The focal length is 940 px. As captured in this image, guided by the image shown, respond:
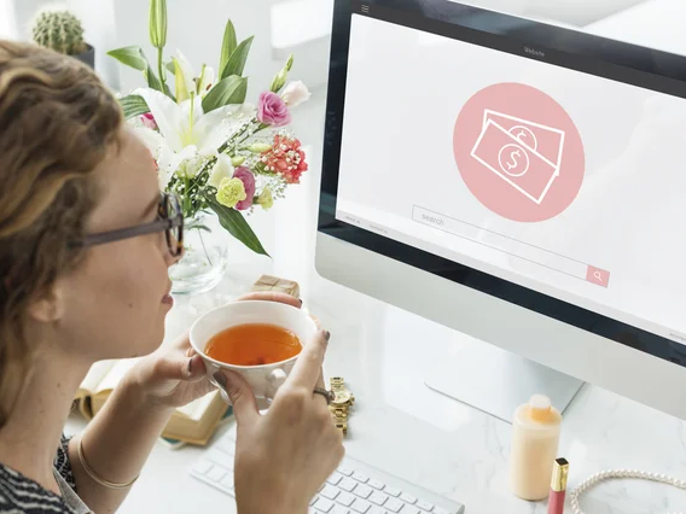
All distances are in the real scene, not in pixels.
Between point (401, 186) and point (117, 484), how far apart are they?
1.57ft

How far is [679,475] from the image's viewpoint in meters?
1.12

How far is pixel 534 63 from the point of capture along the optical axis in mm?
998

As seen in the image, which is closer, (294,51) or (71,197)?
(71,197)

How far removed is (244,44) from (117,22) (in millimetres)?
845

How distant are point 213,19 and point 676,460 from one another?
1579mm

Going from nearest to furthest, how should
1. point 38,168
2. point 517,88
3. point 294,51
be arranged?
point 38,168, point 517,88, point 294,51

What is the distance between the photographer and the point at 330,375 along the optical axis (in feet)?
4.17

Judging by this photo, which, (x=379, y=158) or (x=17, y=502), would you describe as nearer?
(x=17, y=502)

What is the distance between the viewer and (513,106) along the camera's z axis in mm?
1023

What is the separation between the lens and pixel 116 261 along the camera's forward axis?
2.55ft

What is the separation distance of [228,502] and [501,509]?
31 centimetres

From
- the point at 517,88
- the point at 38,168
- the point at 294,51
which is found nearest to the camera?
the point at 38,168

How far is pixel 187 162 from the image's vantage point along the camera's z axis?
123 centimetres

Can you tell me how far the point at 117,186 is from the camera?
0.76m

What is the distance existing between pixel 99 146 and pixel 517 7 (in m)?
2.42

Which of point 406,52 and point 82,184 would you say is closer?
point 82,184

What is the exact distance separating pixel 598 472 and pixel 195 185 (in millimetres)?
633

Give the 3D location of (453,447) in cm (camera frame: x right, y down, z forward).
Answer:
(14, 24, 116)

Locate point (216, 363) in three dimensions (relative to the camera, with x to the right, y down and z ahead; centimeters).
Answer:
(-12, 10, 89)

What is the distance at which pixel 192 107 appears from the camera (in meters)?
1.25

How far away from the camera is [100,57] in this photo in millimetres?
2131

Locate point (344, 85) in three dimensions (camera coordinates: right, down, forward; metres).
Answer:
(0.00, -0.21, 1.15)
